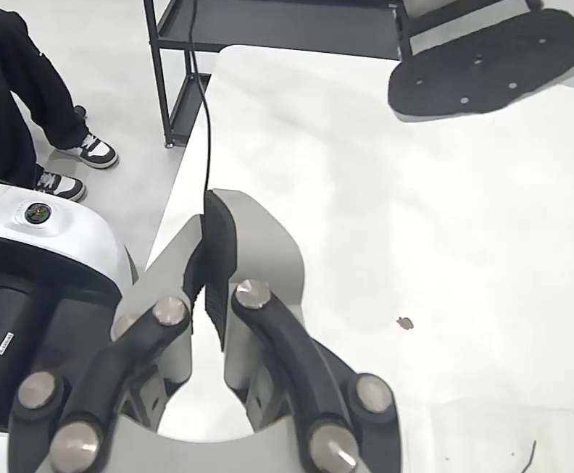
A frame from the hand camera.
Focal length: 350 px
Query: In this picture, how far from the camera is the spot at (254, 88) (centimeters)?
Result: ~46.9 cm
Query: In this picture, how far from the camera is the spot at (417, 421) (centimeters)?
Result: ~30.2 cm
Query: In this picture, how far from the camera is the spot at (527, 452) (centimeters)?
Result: ~30.6 cm
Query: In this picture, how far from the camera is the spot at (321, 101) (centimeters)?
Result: ~47.4 cm
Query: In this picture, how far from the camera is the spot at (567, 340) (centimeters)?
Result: ~35.9 cm
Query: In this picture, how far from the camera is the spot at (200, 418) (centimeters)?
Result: ~27.1 cm
